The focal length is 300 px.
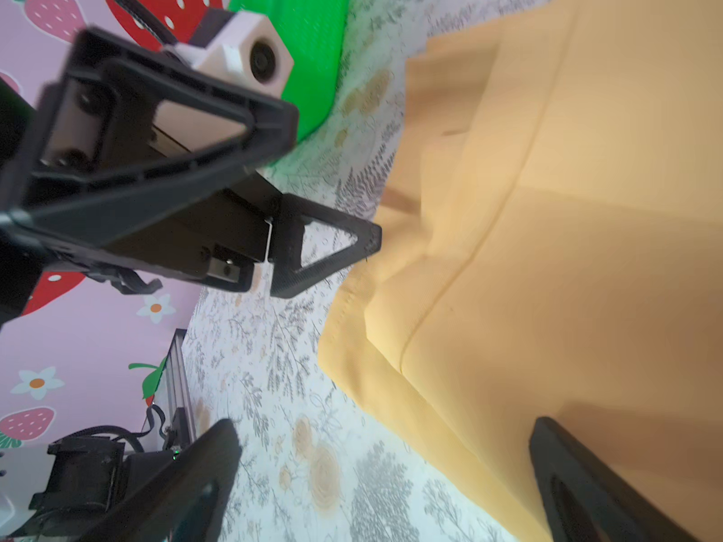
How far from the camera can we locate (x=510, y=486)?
0.330ft

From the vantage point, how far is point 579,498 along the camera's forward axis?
0.228 ft

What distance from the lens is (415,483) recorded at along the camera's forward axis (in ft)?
0.56

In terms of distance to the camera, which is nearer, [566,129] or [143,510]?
[143,510]

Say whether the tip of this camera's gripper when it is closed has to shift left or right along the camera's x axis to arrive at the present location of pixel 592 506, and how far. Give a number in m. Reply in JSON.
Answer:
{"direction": "right", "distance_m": 0.046}

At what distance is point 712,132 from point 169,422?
27.85 inches

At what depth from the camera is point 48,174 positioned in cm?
9.5

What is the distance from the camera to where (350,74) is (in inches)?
13.47

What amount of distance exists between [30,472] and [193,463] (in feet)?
1.39

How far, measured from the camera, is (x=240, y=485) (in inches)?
12.73

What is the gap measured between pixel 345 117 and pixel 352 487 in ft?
1.03

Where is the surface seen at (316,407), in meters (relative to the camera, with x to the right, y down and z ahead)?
(-0.036, 0.104, 0.255)

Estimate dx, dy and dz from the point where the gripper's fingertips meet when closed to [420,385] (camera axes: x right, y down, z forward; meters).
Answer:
(0.021, 0.000, 0.042)

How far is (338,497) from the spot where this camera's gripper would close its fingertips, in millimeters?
154

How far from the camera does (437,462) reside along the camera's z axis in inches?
5.62

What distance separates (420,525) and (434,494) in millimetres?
17

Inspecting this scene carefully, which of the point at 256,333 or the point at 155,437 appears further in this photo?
the point at 155,437

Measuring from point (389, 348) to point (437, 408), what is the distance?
34 mm

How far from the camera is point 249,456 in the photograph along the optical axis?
322mm

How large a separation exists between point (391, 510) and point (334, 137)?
0.32 metres

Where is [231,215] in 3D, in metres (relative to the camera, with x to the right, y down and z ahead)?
(-0.074, -0.030, 0.181)

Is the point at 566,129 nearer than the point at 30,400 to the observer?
Yes

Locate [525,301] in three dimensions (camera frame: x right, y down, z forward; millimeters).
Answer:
(62, 11, 110)

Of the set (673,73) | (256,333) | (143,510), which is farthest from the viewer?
(256,333)

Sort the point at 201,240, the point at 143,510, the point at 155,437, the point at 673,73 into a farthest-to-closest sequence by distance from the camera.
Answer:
the point at 155,437
the point at 201,240
the point at 673,73
the point at 143,510

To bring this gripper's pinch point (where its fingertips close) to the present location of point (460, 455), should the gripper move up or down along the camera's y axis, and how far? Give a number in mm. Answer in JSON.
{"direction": "down", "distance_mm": 25}

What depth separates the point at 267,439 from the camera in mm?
303
